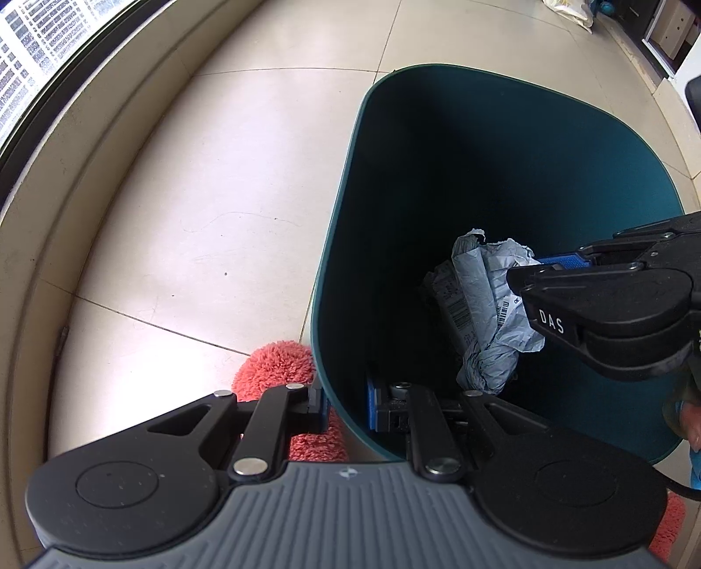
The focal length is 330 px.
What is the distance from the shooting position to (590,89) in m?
0.54

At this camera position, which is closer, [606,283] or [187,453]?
[187,453]

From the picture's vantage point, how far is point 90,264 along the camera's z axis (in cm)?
47.8

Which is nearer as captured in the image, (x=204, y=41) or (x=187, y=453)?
(x=187, y=453)

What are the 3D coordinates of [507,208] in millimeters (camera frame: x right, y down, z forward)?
(157, -79, 292)

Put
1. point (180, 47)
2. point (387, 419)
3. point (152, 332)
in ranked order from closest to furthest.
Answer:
1. point (387, 419)
2. point (152, 332)
3. point (180, 47)

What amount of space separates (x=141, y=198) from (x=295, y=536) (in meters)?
0.63

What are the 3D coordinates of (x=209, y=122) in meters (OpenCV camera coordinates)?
(-0.268, -0.325, 0.549)

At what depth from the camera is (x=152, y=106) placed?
543 millimetres

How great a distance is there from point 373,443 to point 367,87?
2.012 feet

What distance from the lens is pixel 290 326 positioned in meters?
0.42

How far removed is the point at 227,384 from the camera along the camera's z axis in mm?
400

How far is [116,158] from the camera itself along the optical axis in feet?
1.65

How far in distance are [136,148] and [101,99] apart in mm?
146

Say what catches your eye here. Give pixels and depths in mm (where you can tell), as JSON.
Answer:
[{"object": "raised window ledge", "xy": [65, 197]}, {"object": "coral fluffy slipper", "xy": [275, 363], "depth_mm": 369}, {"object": "dark teal trash bin", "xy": [547, 174], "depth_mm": 232}, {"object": "crumpled grey mailing bag", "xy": [486, 306]}]

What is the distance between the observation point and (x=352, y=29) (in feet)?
2.05

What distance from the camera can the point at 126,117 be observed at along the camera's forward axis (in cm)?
48.9

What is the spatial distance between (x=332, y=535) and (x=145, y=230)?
575 mm
